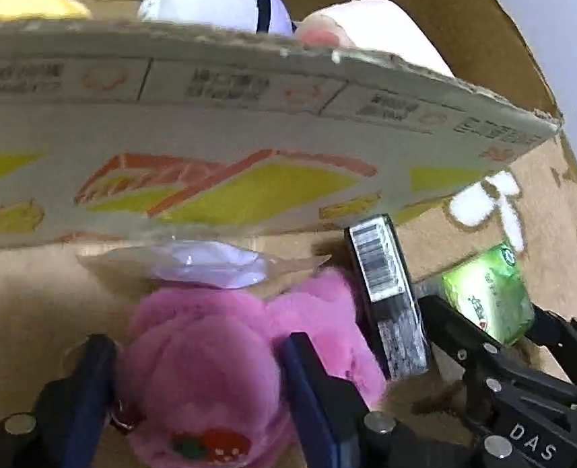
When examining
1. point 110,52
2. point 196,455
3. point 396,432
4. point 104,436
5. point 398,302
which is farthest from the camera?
point 398,302

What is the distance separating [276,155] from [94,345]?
0.228 ft

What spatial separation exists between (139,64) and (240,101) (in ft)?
0.077

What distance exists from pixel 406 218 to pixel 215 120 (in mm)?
146

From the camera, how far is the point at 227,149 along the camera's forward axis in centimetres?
9.9

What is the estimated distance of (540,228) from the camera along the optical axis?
302 millimetres

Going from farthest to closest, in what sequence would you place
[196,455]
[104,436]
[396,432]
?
[104,436], [196,455], [396,432]

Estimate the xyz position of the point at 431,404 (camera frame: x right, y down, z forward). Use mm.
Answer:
(79, 87, 197)

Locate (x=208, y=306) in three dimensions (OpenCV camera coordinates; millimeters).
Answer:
(-22, 21, 115)

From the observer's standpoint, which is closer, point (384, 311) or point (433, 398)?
point (384, 311)

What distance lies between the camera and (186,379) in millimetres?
101

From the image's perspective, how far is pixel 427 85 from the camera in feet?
0.284

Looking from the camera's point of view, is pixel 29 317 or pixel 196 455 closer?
pixel 196 455

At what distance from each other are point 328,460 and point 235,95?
0.242ft

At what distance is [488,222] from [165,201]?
0.229 metres

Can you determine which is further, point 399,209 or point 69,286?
point 399,209

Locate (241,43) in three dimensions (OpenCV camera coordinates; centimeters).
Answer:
(-0.7, -3.1, 6.2)

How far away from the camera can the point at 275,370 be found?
111 mm

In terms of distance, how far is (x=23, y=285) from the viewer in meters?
0.125

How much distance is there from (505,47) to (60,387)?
0.681 ft

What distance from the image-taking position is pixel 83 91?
63 mm

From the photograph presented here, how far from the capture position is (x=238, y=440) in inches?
3.90

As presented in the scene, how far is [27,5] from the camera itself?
0.365 feet
